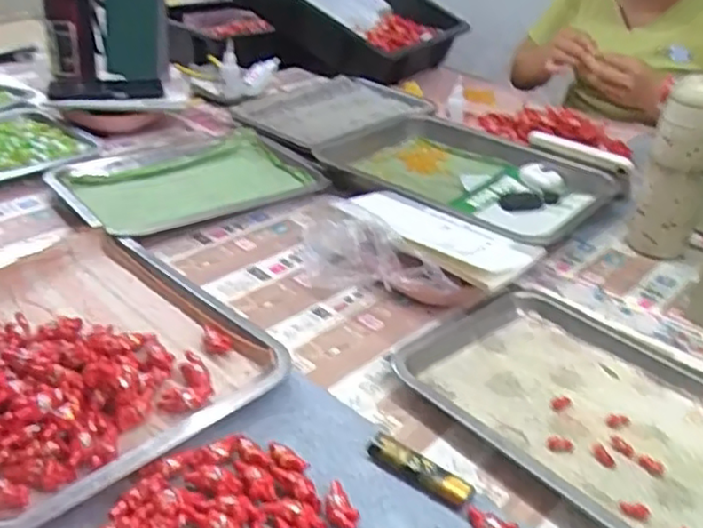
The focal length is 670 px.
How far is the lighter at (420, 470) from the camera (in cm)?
48.1
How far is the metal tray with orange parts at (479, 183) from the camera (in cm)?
90.8
